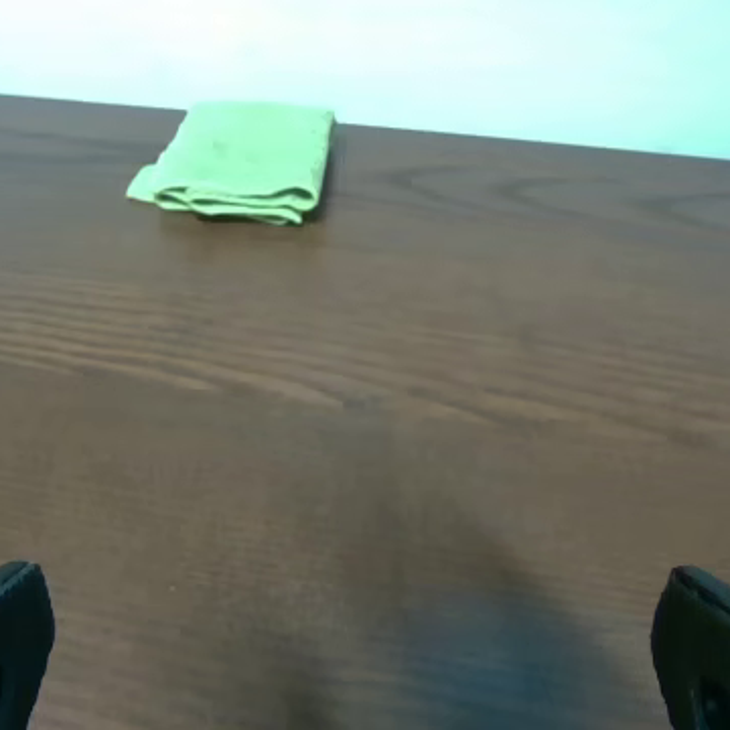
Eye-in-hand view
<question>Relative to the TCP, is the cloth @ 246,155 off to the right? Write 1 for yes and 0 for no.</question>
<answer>0</answer>
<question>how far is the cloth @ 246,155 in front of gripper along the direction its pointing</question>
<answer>419 mm</answer>
